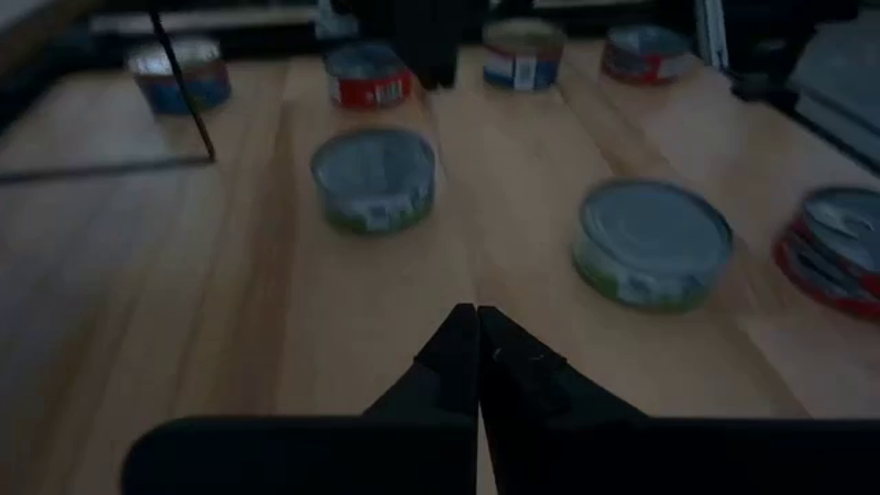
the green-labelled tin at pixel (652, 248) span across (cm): 7.9
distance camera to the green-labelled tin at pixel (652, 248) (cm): 24.3
